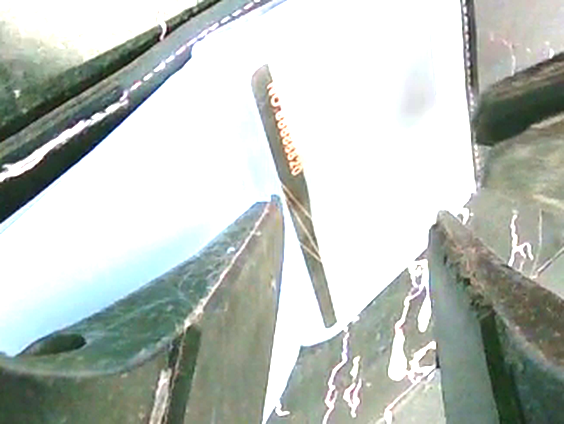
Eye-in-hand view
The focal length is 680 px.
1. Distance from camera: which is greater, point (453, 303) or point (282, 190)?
point (282, 190)
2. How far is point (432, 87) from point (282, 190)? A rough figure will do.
5cm
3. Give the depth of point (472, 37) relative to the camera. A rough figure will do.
20cm
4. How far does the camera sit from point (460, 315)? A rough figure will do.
10cm
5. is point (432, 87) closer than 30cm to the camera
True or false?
true
